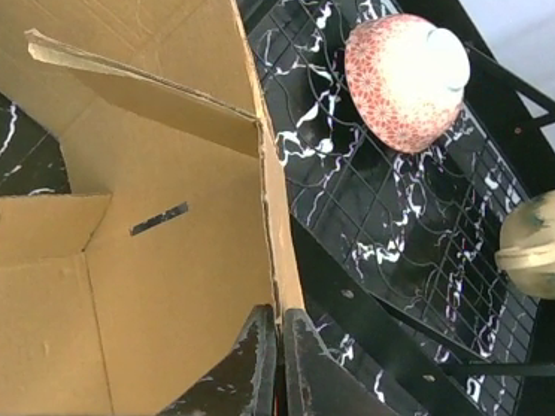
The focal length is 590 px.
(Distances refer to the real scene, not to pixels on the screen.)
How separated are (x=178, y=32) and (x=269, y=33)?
254 mm

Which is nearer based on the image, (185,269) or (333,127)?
(185,269)

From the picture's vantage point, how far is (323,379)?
0.094 m

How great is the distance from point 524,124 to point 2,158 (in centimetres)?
44.8

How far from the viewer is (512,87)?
0.523m

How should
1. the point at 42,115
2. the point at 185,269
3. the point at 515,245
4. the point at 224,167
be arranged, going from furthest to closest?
1. the point at 515,245
2. the point at 42,115
3. the point at 185,269
4. the point at 224,167

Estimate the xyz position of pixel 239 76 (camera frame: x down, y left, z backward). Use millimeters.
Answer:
(-42, 12, -191)

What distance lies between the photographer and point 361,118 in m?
0.503

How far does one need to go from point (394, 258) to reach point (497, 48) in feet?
0.815

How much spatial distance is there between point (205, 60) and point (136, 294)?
0.404ft

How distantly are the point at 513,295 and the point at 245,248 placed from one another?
1.437 ft

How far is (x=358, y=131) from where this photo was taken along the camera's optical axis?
49.7 centimetres

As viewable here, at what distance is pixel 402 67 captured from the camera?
1.457 feet

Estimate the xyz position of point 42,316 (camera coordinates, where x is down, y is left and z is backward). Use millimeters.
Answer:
(56, 121, -298)

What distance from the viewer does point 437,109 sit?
45.7 centimetres

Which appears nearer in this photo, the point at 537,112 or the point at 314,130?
the point at 314,130

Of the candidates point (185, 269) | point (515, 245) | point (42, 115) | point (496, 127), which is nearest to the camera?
point (185, 269)

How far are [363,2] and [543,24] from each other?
0.551 feet

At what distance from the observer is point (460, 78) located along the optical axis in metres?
0.455

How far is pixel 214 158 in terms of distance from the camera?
215 millimetres

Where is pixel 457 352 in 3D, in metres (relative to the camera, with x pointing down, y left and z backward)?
(0.128, -0.159, -0.507)

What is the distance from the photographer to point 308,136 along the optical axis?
1.502ft

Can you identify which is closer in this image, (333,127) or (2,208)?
(2,208)
